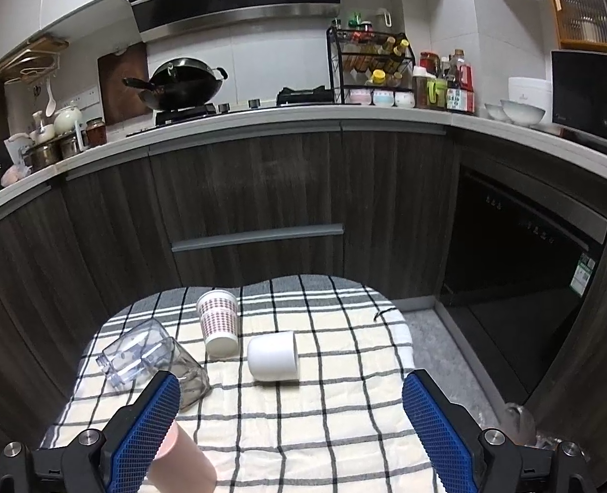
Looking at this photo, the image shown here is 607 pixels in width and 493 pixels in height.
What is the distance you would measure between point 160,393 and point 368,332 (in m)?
0.436

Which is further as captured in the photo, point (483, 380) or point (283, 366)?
point (483, 380)

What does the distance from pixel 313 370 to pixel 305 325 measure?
0.327ft

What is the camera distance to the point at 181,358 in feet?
1.236

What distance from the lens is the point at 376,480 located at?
0.837 feet

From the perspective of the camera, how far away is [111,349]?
0.375 metres

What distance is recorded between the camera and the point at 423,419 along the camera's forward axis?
0.273 ft

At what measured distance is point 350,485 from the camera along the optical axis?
0.833 ft

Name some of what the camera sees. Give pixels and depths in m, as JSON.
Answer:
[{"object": "patterned paper cup", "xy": [218, 324], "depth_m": 0.440}, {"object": "worktop", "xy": [287, 116], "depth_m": 0.834}, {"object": "white cup", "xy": [274, 359], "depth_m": 0.375}]

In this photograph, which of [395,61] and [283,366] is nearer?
[283,366]

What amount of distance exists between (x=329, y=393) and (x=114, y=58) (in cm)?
167.2

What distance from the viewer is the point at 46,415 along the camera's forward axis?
56.3 centimetres

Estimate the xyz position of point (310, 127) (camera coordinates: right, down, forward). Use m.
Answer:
(0.023, -0.360, 0.873)

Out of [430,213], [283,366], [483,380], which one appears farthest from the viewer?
[430,213]

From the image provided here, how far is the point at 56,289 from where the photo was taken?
0.772m

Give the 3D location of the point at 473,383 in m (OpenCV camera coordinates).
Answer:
(0.610, 0.457, 0.873)

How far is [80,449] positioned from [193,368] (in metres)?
0.341

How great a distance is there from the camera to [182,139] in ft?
2.753
